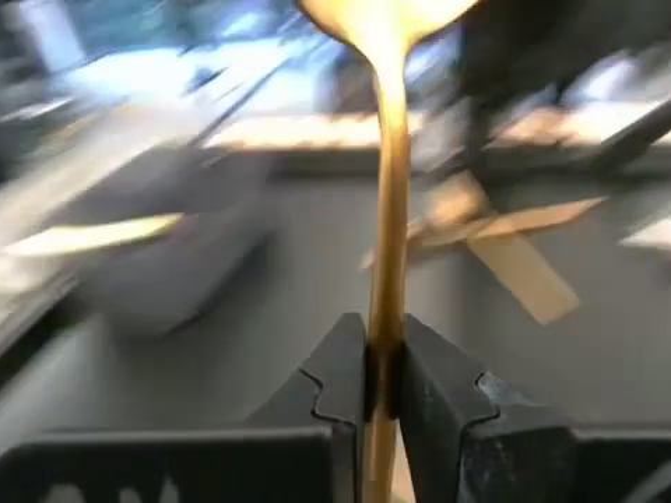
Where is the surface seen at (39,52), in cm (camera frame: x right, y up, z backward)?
(-219.7, 148.0, -335.3)

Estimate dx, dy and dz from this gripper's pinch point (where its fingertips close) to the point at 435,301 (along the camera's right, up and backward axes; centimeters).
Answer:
(6.7, -1.9, -24.3)

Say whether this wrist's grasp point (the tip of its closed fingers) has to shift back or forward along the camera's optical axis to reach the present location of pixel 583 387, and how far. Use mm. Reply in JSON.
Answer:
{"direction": "forward", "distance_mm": 164}

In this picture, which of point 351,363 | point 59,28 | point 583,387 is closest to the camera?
point 351,363

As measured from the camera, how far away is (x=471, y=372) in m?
0.074

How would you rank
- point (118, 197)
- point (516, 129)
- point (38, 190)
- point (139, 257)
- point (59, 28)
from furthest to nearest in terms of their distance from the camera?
point (59, 28), point (38, 190), point (516, 129), point (118, 197), point (139, 257)

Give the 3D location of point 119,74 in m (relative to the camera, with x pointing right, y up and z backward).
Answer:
(-1.762, 1.443, -3.690)

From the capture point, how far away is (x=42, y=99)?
3414 millimetres

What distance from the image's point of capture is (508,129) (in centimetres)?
52.3

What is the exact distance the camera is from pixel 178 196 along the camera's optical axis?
507mm

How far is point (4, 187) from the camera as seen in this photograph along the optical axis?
2848 millimetres

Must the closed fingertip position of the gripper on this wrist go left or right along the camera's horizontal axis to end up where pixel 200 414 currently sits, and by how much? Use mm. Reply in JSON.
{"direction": "left", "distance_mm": 99}

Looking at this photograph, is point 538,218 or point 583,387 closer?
point 583,387

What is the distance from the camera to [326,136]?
0.611 m

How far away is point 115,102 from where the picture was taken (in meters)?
3.728

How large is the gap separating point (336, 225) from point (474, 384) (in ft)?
1.293

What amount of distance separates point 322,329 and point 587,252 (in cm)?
23.0

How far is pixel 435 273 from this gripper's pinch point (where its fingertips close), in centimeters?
28.0

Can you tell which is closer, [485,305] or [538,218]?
[485,305]

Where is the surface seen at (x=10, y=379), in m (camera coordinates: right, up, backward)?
(-0.249, -0.098, -0.343)

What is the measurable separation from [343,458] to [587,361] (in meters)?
0.305

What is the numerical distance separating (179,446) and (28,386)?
0.379 metres

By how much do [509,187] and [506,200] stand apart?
27 millimetres

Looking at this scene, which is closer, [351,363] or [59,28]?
[351,363]

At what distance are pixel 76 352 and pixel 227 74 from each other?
3.829 meters

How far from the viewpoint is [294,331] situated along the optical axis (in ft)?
1.135

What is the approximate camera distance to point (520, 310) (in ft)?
1.090
